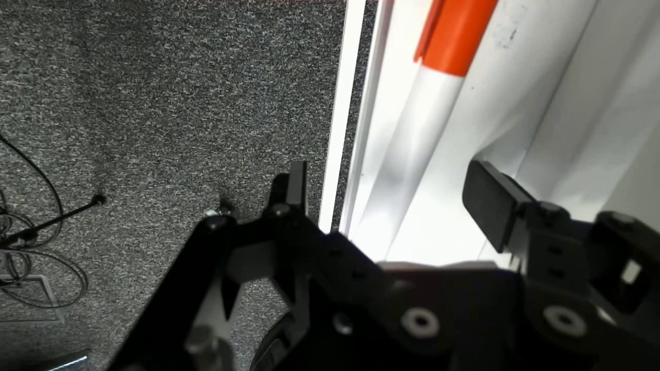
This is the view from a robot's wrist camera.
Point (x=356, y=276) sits 9.2 cm from the camera.
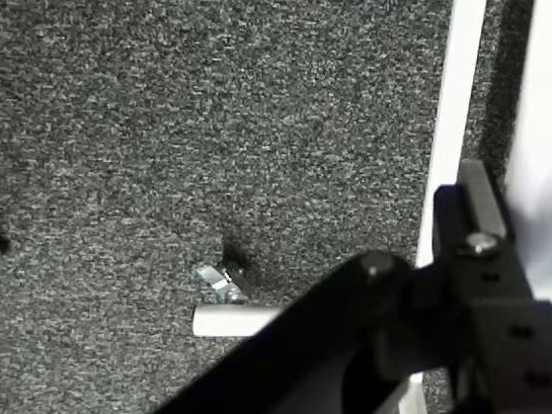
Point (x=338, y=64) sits 80.8 cm from the camera.
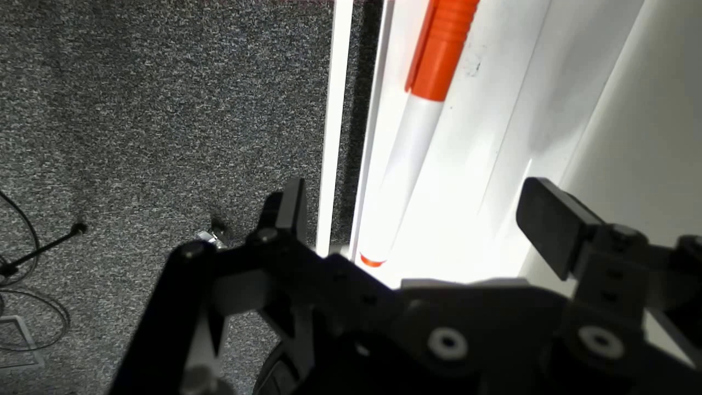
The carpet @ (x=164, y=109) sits 78.0 cm from the camera.
